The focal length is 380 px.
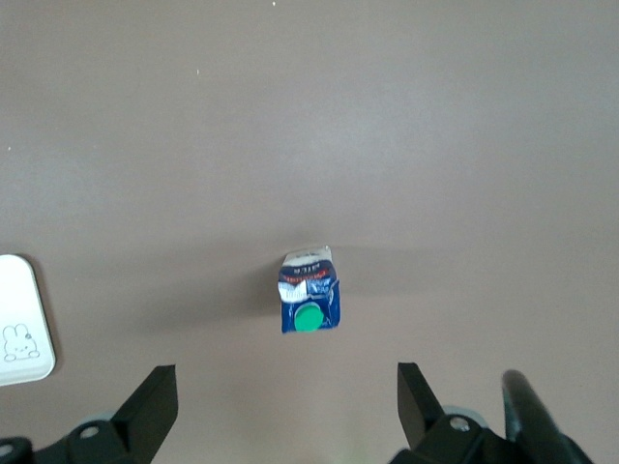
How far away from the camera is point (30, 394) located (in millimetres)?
646

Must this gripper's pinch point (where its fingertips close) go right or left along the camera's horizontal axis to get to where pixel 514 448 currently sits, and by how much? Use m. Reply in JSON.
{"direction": "right", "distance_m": 0.065}

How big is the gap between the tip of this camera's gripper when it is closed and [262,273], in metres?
0.468

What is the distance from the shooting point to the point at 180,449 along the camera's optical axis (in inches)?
26.24

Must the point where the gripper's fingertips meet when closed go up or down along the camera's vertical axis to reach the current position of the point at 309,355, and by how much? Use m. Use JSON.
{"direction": "down", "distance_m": 0.151}

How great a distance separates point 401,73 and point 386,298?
366 millimetres

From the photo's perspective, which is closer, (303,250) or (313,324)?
(313,324)

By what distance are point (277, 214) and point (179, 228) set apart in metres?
0.162

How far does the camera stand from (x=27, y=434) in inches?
25.81

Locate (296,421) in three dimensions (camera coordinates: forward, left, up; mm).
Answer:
(664, 28, -336)

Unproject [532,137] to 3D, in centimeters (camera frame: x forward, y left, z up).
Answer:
(60.4, -35.9, 15.6)

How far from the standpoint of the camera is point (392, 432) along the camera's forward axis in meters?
0.671

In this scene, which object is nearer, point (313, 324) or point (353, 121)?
point (313, 324)

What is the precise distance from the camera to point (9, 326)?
624mm

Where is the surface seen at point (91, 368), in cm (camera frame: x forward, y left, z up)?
(64.2, 38.2, -23.5)

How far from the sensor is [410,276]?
0.632m

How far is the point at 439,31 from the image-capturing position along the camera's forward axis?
0.580 meters

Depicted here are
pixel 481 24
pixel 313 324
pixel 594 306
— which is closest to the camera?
pixel 313 324

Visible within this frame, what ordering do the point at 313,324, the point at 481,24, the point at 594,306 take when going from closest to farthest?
the point at 313,324 → the point at 481,24 → the point at 594,306

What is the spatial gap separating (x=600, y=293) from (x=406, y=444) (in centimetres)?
43.2

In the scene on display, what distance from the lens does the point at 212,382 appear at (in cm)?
65.1

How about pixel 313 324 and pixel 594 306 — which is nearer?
pixel 313 324

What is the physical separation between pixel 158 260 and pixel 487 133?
57.9 centimetres

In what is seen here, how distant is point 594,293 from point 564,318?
0.217 ft

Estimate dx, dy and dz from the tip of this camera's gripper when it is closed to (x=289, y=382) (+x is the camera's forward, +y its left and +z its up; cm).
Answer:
(49.0, 2.8, -20.1)

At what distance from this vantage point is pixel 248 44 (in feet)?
1.896

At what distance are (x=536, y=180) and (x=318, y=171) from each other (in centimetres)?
36.0
